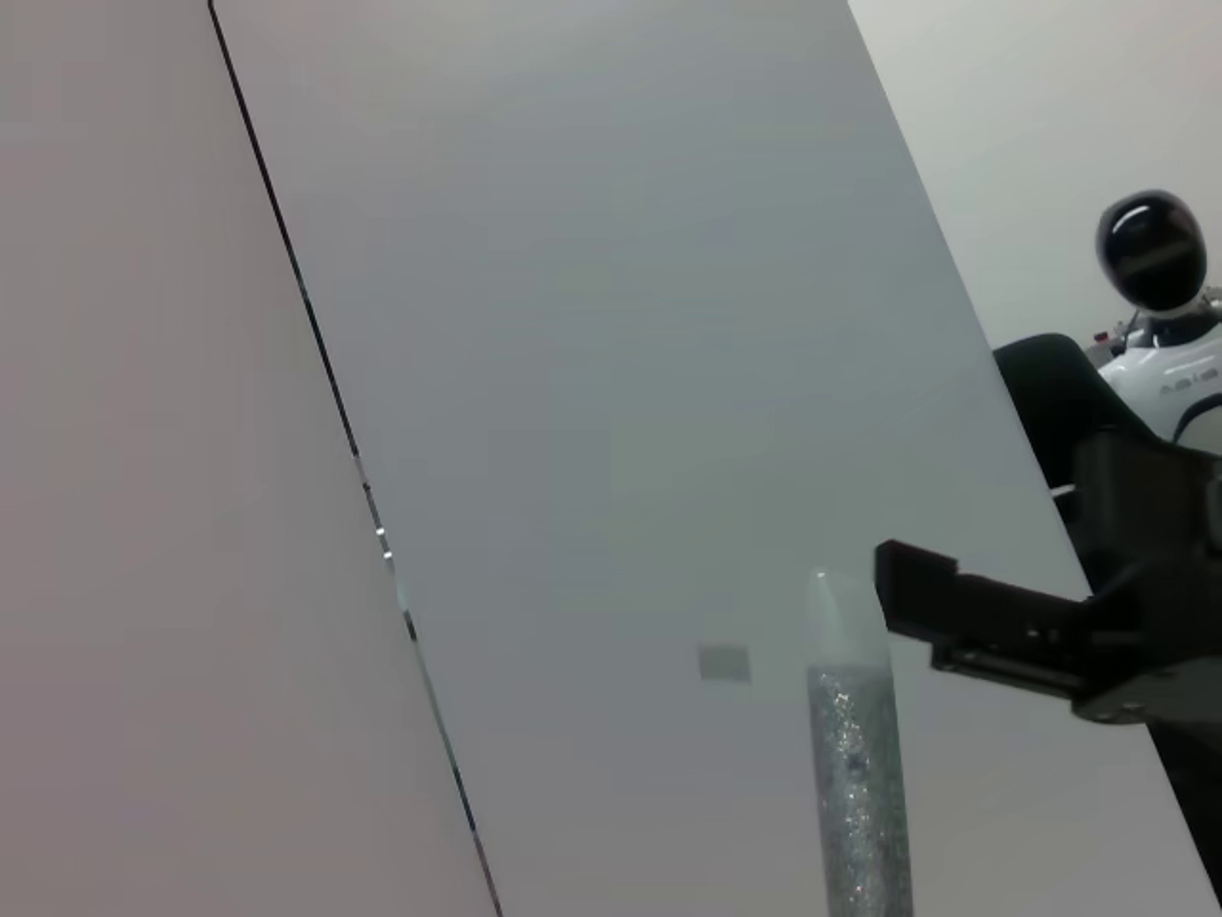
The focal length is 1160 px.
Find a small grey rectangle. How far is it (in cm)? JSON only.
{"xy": [722, 663], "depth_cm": 68.4}
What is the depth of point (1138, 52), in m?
2.326
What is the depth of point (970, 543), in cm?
63.7
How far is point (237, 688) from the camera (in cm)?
62.0
